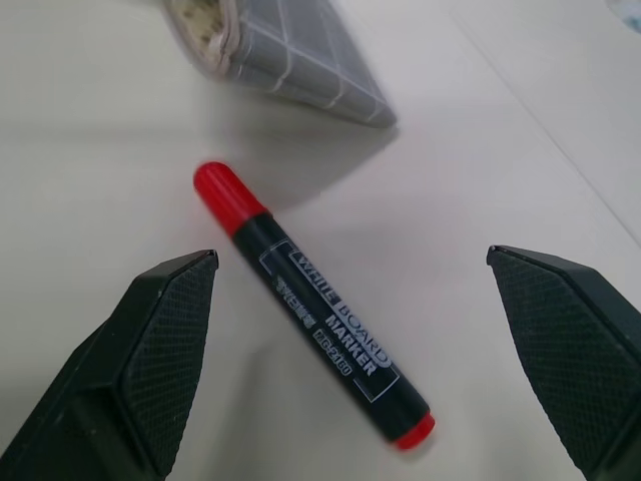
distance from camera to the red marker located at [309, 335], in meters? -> Its depth is about 0.132 meters.
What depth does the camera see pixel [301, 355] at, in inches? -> It's roughly 5.4 inches from the lens.
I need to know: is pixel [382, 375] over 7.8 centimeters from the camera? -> yes
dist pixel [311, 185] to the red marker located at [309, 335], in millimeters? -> It comes to 66 millimeters.
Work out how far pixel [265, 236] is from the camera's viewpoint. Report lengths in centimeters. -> That's 13.9 centimeters.
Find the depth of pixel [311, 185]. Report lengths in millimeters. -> Its depth is about 169 millimeters.
